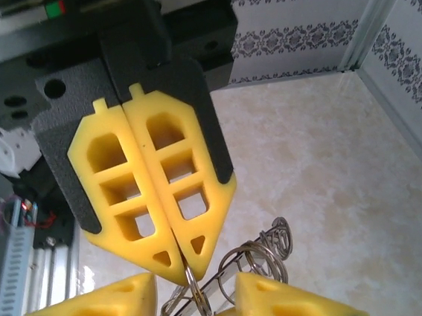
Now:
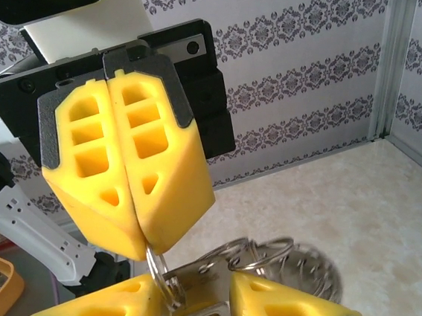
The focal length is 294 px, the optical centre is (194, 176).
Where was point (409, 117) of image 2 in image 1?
[385, 53]
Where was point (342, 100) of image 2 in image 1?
[328, 20]
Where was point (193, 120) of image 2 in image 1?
moved
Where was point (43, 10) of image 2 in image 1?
moved
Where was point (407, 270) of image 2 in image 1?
[345, 196]
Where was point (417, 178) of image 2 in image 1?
[374, 115]
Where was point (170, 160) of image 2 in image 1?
moved
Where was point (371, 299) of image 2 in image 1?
[310, 217]
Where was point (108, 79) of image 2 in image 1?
moved
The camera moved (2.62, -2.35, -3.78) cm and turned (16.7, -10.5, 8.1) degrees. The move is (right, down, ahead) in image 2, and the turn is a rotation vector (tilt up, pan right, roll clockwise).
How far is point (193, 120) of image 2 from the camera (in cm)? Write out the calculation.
In image 1: it moved, so can't triangulate
Depth ≈ 9.4 cm
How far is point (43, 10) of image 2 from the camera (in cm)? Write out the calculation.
In image 1: it moved, so can't triangulate
Depth ≈ 10.9 cm
